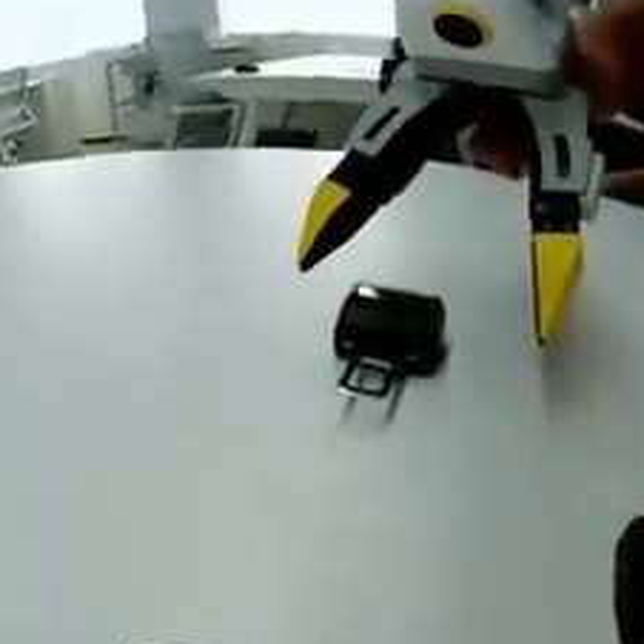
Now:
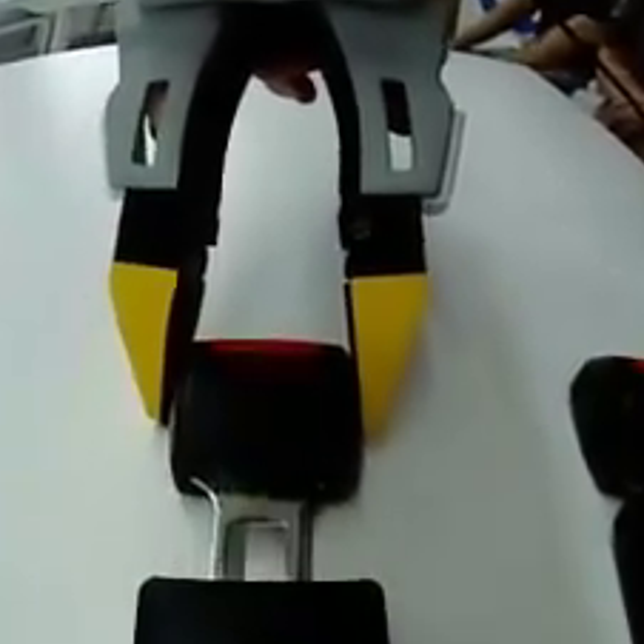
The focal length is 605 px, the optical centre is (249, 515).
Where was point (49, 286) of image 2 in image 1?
[183, 372]
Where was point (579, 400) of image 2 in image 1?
[622, 552]
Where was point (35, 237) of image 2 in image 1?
[181, 325]
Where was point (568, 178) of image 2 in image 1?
out of view
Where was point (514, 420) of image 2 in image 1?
[562, 566]
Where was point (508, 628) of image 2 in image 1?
out of view
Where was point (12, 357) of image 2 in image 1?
[136, 427]
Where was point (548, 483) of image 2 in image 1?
[578, 629]
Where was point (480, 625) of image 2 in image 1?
out of view
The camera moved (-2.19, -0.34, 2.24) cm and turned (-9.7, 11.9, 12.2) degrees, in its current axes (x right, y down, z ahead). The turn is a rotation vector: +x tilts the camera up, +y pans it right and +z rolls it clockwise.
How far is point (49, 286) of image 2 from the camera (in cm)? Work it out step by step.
Same point in image 1: (183, 372)
Lens distortion: too large to triangulate
Estimated depth ≈ 22.8 cm
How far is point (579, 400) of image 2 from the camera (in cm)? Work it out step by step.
Same point in image 1: (622, 552)
Lens distortion: too large to triangulate
Estimated depth ≈ 17.5 cm
